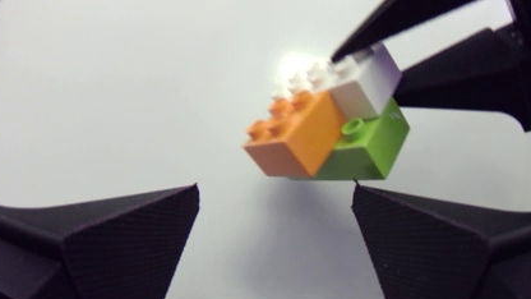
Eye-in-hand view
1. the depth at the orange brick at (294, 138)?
10.3 centimeters.
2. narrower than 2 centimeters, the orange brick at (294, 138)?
No.
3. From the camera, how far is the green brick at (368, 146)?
10.1 centimeters.
